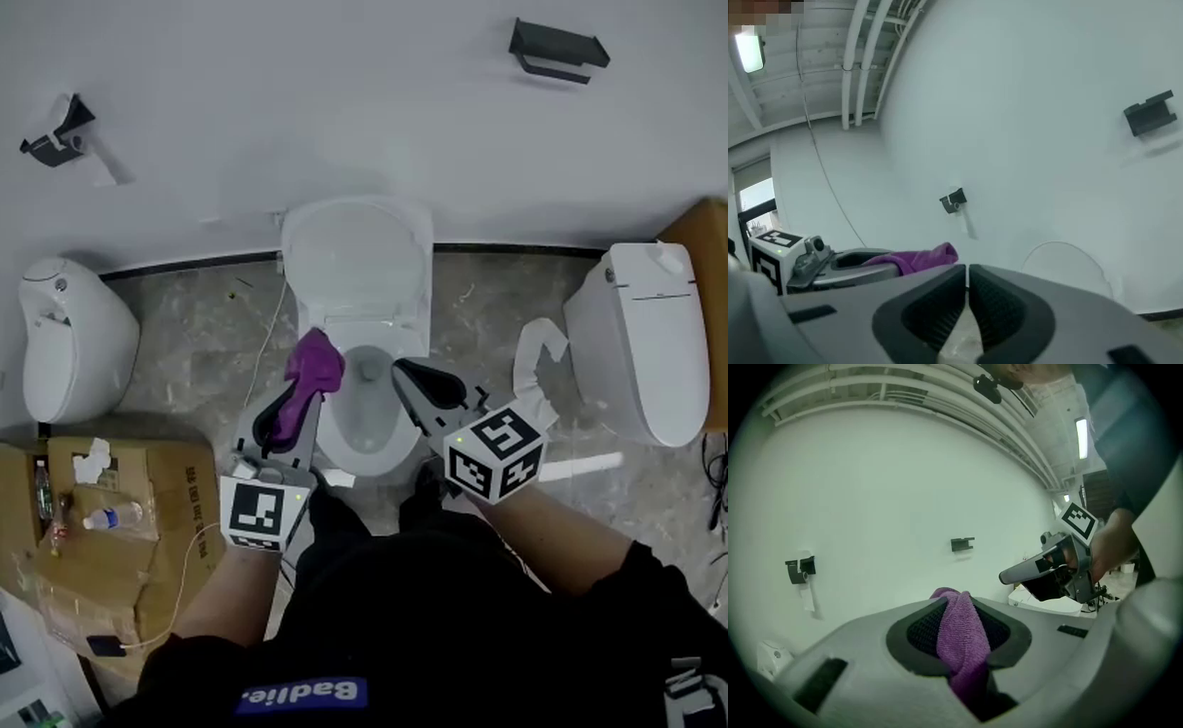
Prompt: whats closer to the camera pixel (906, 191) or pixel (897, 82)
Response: pixel (897, 82)

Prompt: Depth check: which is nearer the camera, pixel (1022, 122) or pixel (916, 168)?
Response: pixel (1022, 122)

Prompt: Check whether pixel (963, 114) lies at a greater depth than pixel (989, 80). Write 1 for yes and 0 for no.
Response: 1

